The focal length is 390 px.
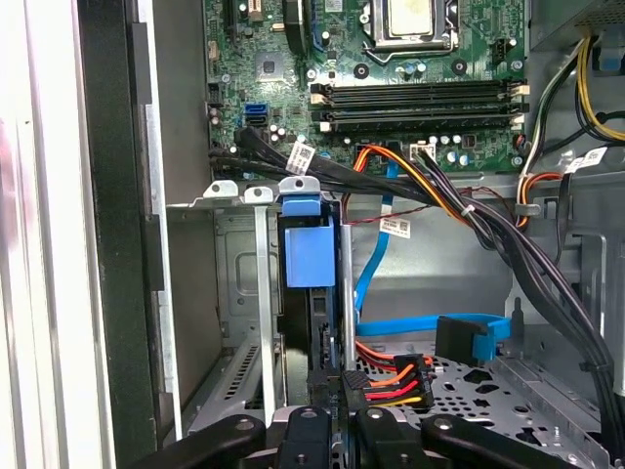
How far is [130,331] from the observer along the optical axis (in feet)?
0.52

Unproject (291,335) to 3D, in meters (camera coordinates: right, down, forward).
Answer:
(-0.009, 0.044, 0.178)

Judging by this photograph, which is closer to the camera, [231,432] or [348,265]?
[231,432]

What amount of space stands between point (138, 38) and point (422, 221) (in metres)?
0.24

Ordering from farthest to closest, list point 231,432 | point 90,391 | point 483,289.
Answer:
point 90,391, point 483,289, point 231,432

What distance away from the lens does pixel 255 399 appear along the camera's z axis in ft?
0.74

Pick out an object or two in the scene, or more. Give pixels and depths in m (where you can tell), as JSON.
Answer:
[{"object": "silver metal drive cage", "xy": [239, 254], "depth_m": 0.324}, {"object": "disk", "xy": [311, 256], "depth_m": 0.169}, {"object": "green motherboard", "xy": [410, 117], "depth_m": 0.286}, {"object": "flat blue ribbon cable", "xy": [420, 323]}]

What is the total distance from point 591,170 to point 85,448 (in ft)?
1.50

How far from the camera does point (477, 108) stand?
0.958 ft

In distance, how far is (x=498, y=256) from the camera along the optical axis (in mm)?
323

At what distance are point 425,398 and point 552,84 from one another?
9.98 inches

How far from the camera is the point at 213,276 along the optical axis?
1.023 ft

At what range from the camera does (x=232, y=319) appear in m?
0.33

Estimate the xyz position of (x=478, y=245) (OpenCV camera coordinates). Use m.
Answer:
(0.140, 0.005, 0.323)

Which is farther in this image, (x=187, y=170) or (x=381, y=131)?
(x=381, y=131)

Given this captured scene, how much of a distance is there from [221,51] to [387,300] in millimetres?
242

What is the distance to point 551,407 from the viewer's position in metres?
0.22

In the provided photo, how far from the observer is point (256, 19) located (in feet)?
0.96
